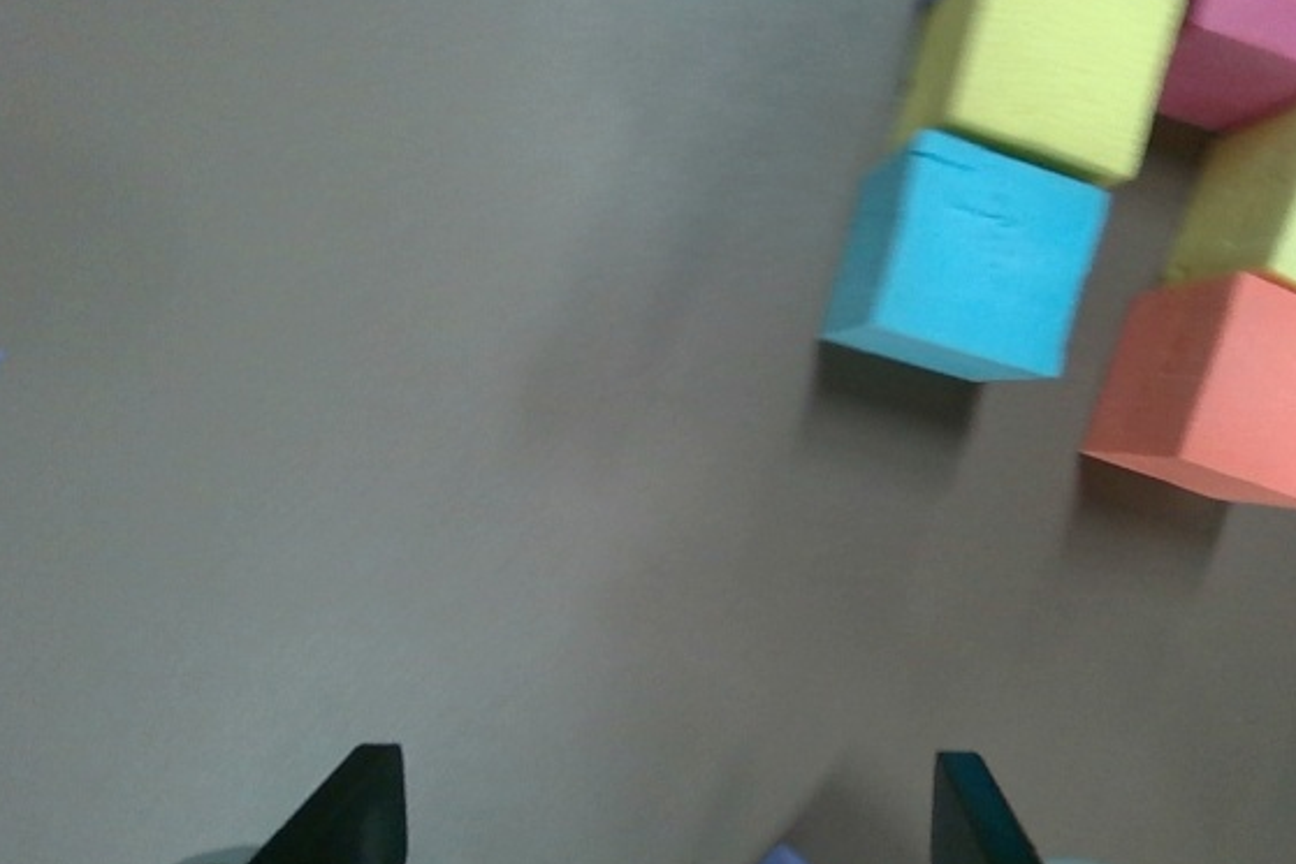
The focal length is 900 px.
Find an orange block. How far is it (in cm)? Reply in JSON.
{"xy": [1243, 385], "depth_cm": 28.1}
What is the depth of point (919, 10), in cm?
31.6
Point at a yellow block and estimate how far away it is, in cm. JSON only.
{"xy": [1049, 42], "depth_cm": 26.2}
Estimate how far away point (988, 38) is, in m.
0.259
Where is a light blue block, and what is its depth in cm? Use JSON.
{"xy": [970, 251], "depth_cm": 26.6}
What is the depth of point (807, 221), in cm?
31.4
